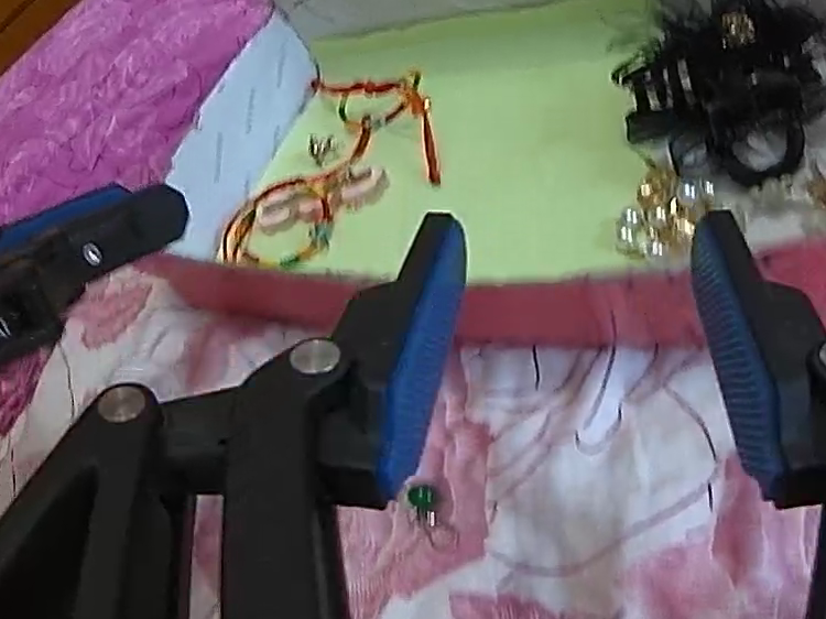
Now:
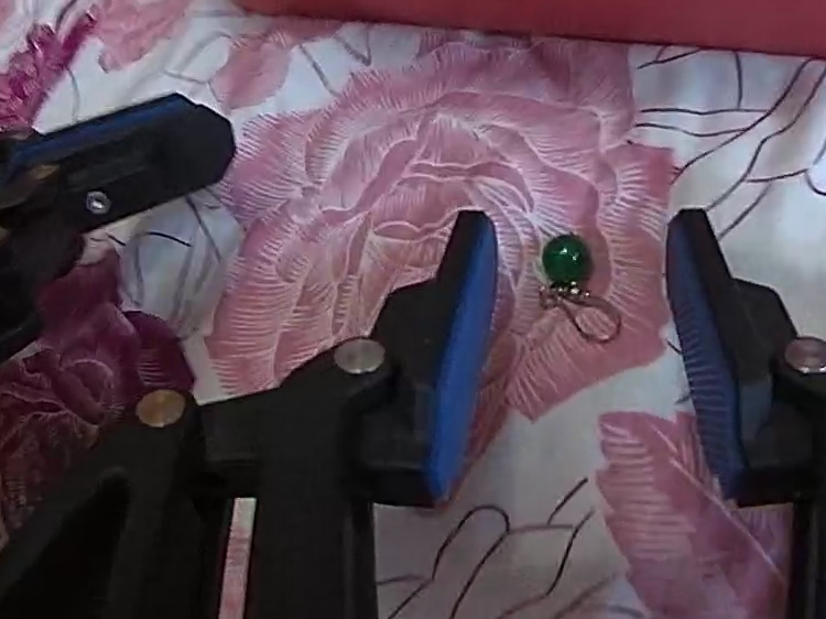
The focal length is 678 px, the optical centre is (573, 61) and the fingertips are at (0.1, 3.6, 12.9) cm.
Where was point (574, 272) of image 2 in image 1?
[430, 507]
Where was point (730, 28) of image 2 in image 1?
[532, 330]
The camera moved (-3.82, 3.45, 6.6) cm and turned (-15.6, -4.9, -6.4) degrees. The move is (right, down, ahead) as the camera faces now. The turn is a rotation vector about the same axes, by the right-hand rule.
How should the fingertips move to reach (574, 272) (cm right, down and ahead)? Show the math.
Same point in image 1: (430, 507)
Lens distortion: too large to triangulate
Depth: about 12.7 cm
Right of the camera = (x - centre x) * depth / focal length = (574 - 573) * 12.7 / 678 = 0.0 cm
Down from the camera = (y - centre y) * depth / focal length = (272 - 61) * 12.7 / 678 = 4.0 cm
Offset = (right, down, depth) - fingertips = (0.0, 4.0, 12.7) - (0.1, 3.6, 12.9) = (-0.1, 0.4, -0.2) cm
Is that point where the fingertips would close? yes
